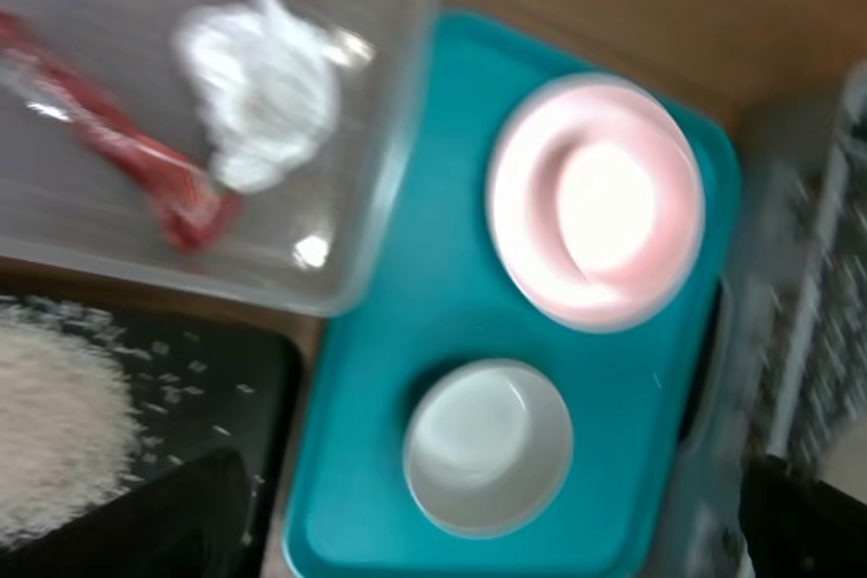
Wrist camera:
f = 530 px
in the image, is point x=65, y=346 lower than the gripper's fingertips no
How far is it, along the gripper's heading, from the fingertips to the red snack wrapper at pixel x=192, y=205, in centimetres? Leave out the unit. 21.6
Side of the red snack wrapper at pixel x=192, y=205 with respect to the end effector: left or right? left
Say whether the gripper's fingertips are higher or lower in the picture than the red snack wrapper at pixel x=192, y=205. lower
